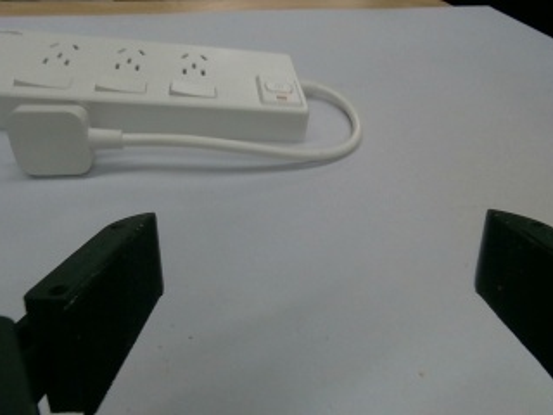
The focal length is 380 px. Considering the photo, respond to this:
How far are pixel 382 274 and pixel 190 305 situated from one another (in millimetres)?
98

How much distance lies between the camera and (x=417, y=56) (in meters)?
0.412

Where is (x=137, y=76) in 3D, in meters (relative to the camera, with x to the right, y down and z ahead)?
(-0.091, -0.086, 0.247)

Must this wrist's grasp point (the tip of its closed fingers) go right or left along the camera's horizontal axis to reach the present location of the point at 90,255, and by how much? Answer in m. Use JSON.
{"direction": "left", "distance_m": 0.048}

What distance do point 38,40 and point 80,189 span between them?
13.2 cm

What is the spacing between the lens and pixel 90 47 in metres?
0.263

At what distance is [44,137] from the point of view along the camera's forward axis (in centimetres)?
19.6

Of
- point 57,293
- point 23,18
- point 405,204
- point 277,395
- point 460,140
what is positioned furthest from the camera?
point 23,18

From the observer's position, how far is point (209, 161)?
237 mm

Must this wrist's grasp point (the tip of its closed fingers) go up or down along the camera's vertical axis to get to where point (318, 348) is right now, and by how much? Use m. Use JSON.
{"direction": "down", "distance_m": 0.053}

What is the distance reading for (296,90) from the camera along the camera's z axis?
263mm

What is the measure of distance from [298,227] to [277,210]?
0.016m

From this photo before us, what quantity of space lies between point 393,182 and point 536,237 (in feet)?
0.574

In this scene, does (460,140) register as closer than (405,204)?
No

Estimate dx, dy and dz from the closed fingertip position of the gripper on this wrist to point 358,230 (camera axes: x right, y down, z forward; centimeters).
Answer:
(3.7, 0.6, 10.1)

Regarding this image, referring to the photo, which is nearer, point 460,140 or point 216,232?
point 216,232

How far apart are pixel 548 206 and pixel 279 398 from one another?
23.2 cm

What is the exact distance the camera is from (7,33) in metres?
0.259

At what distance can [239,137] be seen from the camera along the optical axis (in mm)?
254

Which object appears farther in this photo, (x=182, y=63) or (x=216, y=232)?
(x=182, y=63)

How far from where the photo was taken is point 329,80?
34.0cm

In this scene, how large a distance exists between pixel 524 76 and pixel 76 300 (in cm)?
50.3

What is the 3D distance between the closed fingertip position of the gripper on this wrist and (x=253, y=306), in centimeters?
7.2

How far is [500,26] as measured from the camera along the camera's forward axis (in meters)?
0.540

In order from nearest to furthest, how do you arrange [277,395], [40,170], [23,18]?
[277,395] → [40,170] → [23,18]

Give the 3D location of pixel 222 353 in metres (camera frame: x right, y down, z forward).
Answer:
(-0.022, 0.060, 0.154)

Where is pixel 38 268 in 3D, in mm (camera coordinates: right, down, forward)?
(-107, 28, 168)
